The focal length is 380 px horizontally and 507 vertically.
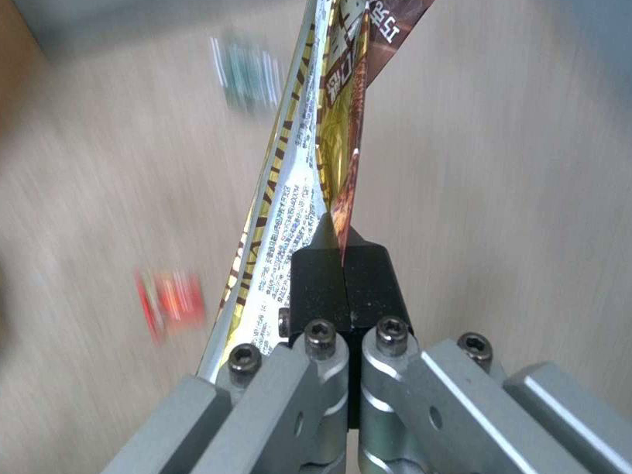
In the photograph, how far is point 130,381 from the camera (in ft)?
1.27

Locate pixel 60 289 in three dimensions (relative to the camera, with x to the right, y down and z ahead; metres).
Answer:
(-0.322, 0.050, 0.462)

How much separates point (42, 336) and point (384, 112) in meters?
0.47

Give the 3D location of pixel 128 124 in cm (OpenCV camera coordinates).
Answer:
(-30.4, -13.7, 59.7)

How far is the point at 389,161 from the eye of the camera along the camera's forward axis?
0.47 metres

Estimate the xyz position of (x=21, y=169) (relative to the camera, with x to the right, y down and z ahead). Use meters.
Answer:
(-0.486, -0.084, 0.597)

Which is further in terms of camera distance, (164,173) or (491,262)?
(164,173)

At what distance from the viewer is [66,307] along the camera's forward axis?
0.45 m

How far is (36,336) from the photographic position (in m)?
0.43

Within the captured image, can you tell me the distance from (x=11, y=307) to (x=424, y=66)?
60.1cm

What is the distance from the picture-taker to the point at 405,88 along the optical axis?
52.4 centimetres

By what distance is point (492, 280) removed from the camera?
0.38 metres

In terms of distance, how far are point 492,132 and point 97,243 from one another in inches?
20.26

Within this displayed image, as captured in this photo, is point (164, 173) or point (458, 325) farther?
point (164, 173)

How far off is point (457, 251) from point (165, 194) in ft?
1.23

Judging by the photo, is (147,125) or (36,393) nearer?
(36,393)

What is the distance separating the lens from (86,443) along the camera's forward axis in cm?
36.6

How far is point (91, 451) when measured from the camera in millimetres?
362

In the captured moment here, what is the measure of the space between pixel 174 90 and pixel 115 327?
0.33 meters

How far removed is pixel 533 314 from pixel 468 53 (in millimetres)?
306

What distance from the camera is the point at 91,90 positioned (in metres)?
0.67
